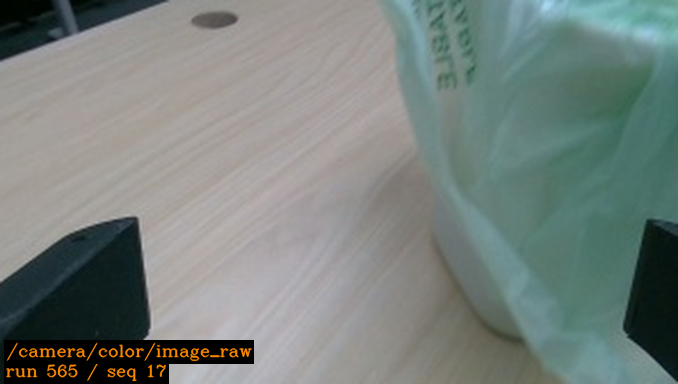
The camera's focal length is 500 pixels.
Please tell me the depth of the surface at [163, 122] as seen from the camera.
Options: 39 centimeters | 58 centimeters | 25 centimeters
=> 39 centimeters
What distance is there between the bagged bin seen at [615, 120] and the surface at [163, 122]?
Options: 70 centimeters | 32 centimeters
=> 32 centimeters
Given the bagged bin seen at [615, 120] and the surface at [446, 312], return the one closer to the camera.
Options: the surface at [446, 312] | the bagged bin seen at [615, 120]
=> the bagged bin seen at [615, 120]
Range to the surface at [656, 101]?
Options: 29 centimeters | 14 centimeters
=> 14 centimeters
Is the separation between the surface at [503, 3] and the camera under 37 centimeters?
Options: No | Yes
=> Yes
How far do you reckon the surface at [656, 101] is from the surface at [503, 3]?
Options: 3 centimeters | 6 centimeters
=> 6 centimeters
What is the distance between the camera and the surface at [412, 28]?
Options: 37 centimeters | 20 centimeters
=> 20 centimeters
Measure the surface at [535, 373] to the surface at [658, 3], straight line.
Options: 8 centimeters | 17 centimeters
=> 17 centimeters
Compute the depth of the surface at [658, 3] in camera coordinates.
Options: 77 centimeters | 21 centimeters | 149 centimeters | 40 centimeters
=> 21 centimeters
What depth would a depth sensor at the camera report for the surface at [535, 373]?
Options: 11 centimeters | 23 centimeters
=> 23 centimeters
